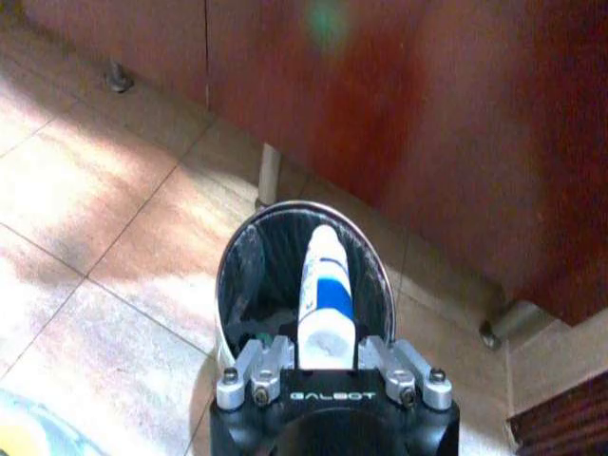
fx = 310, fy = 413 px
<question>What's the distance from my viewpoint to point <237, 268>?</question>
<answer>42.4 centimeters.</answer>
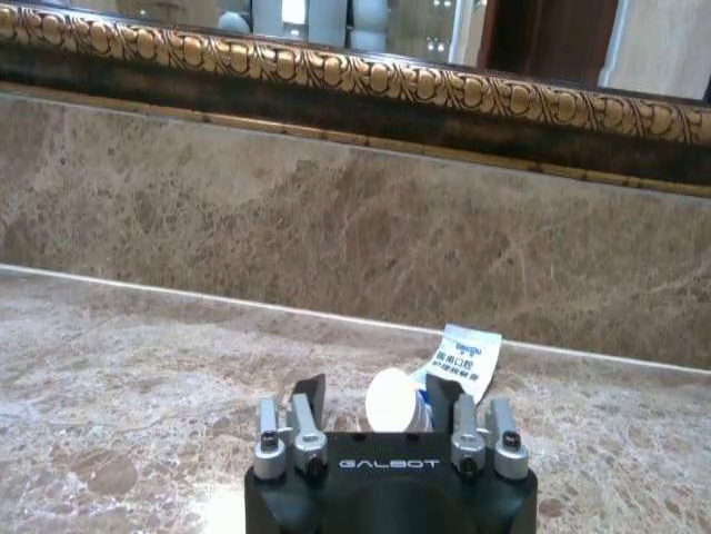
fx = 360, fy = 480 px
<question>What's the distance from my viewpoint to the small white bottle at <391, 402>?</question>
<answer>19.7 centimeters.</answer>
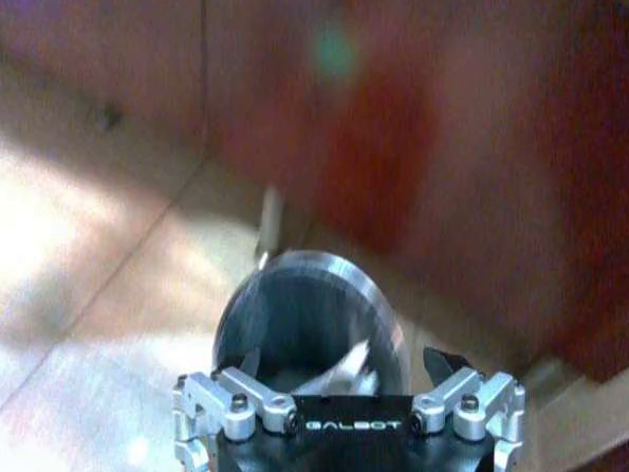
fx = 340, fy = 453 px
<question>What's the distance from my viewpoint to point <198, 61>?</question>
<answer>53.3 centimeters.</answer>
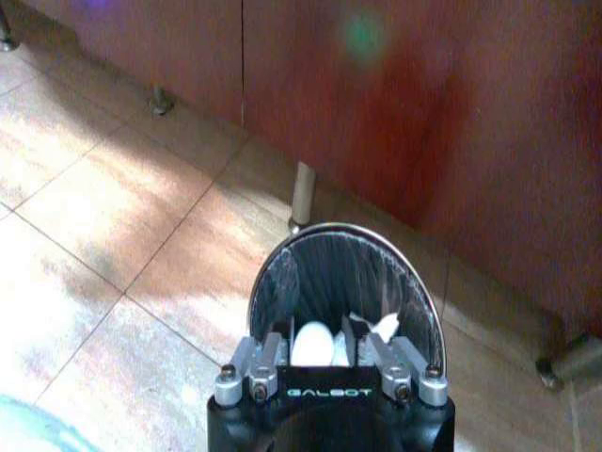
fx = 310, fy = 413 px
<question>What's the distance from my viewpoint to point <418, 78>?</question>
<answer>40.5 centimeters.</answer>
